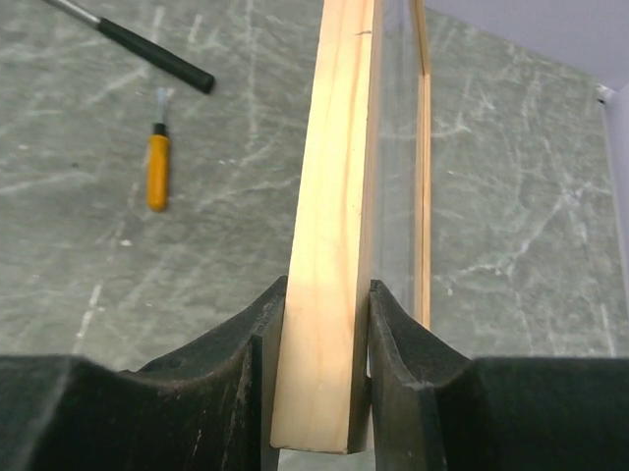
nearer the camera? point (247, 448) or point (28, 408)
Return JSON. -> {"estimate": "point (28, 408)"}
is point (226, 332) closer than 4.9 cm to the camera
Return JSON. -> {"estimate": false}
Is point (286, 220) farther from the camera than point (547, 408), or is it the other way around? Return JSON. -> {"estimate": "point (286, 220)"}
quick q: point (295, 330) farther from cam than point (191, 174)? Return JSON. -> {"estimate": false}
